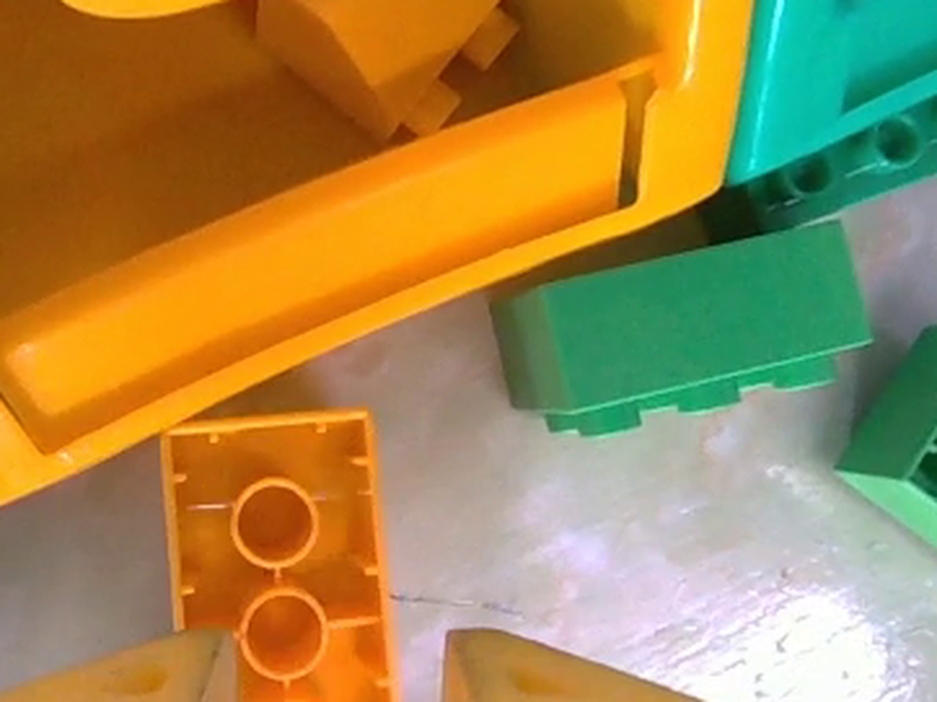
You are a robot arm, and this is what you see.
Q: Suppose you tipped the photo onto its side so its top edge faced right. Which of the yellow-orange plastic lego brick at pixel 270,498 or the green brick at pixel 707,325 would sit nearer the left edge?
A: the yellow-orange plastic lego brick
Q: If a cloth is pulled across the picture starting from the right edge, which gets covered first: the green brick at pixel 707,325 or the yellow-orange plastic lego brick at pixel 270,498?
A: the green brick
Q: If the yellow-orange plastic lego brick at pixel 270,498 tows the green brick at pixel 707,325 behind it, which way is the pair heading in the image, left or right?
A: left
Q: Relative to the orange-yellow plastic bin at pixel 34,226, is the camera's pointing error a rightward one?
A: yes
